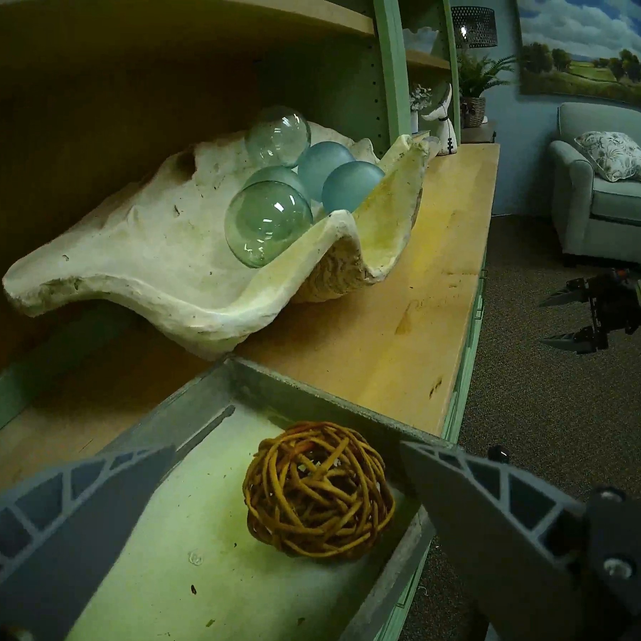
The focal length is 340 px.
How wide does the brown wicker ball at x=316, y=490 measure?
0.079 metres.
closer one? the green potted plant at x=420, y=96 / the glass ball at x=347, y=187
The glass ball.
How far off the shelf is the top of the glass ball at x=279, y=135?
0.224 metres.
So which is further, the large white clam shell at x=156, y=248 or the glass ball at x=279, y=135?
The glass ball.
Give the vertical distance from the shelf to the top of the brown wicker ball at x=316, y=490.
0.080 metres.
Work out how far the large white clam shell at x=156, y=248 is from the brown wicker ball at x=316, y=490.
0.333 metres.
